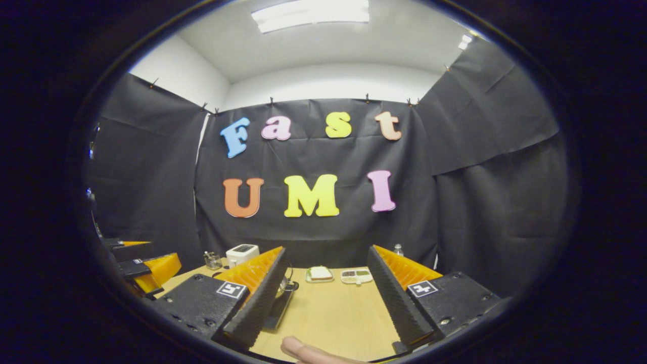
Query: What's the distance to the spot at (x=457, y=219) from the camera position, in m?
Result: ~0.721 meters.
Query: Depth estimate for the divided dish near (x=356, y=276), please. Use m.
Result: ~0.700 meters.
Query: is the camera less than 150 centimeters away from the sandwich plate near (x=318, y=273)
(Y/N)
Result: Y.
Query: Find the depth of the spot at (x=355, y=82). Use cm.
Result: ~144.9 centimeters.
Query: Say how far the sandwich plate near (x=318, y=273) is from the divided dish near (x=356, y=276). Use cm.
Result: ~19.5 centimeters.
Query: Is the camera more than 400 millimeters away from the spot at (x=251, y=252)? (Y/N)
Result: Y.
